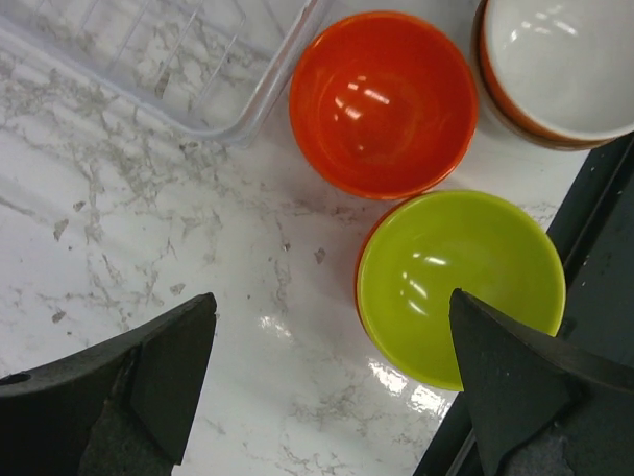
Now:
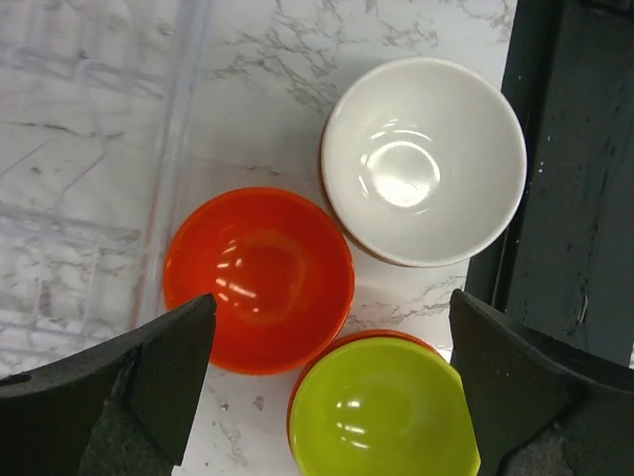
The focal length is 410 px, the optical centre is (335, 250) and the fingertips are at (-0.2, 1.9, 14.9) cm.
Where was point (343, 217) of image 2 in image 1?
[494, 63]
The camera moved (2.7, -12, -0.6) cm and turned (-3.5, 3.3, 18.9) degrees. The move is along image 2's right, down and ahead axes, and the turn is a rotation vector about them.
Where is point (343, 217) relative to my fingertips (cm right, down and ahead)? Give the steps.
Match in image 1: (494, 63)
Lens distortion: small
Corrected for the turn = (494, 63) rotated by (3.5, -3.3, -18.9) degrees = (399, -3)
Disparity in y = -3 - 217 = -220 px
Pixels from centre = -3 - 250 = -253 px
Depth = (focal length * move down - pixels from centre * move ahead) / disparity = (410 * (-12) - (-253) * (-0.6)) / (-220) = (-4920 - 151.8) / (-220) = -5071.8 / (-220) = 23.1 cm
Right of the camera = (x - centre x) * depth / focal length = (343 - 335) * 23.1 / 410 = 0.5 cm
Down from the camera = (y - centre y) * depth / focal length = (217 - 250) * 23.1 / 410 = -1.9 cm
From the fingertips = (right, down, depth) - fingertips = (0.5, -1.9, 23.1) - (-0.2, 1.9, 14.9) = (0.7, -3.8, 8.2) cm
Would closing now pinch that exact spot? no
